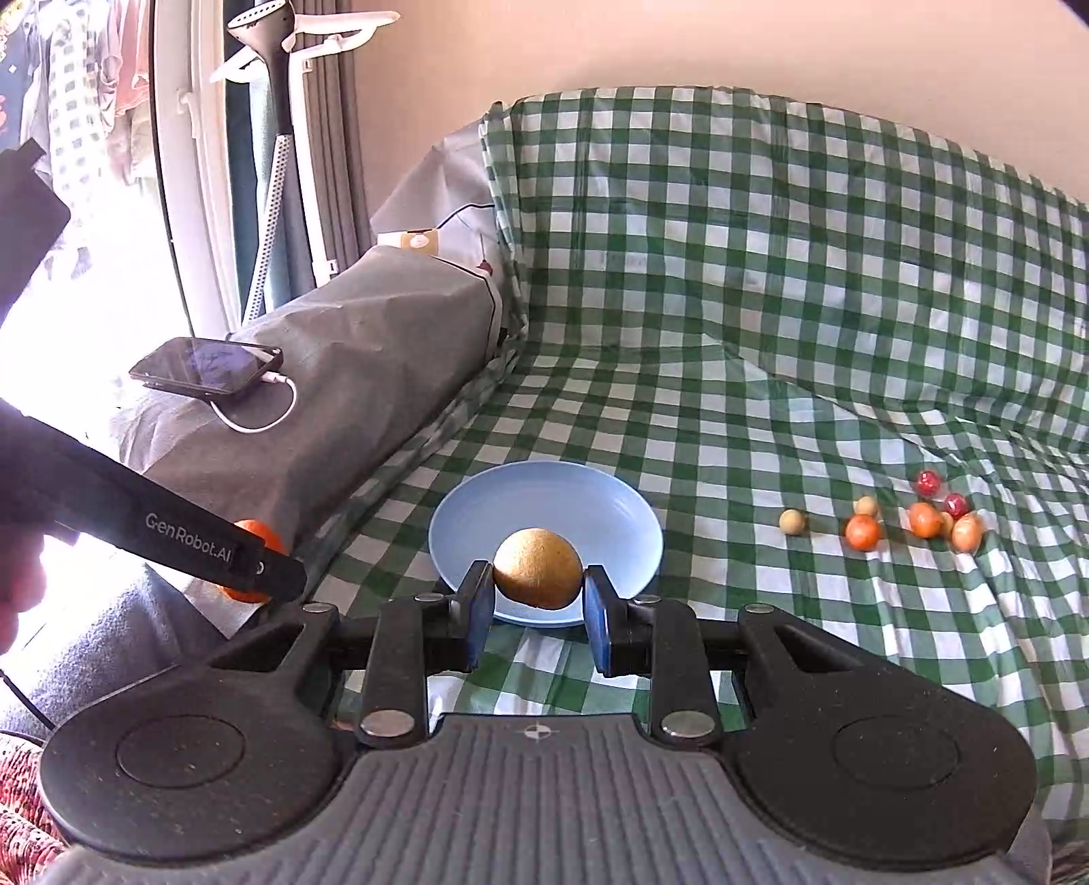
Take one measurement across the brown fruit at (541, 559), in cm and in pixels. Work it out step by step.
Actual size ≈ 2.0 cm
Opposite edges: (527, 604), (551, 531)
Size in pixels = √((551 − 527)² + (604 − 531)²) = 77 px
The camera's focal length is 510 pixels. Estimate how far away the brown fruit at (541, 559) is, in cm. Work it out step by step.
Depth = focal length × actual size / size in pixels = 510 × 2.0 / 77 = 13.2 cm
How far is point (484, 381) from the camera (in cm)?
64.1
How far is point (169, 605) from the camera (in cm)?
28.6
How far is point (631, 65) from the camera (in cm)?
70.2
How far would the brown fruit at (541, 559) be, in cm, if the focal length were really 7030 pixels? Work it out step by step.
Depth = focal length × actual size / size in pixels = 7030 × 2.0 / 77 = 182.6 cm
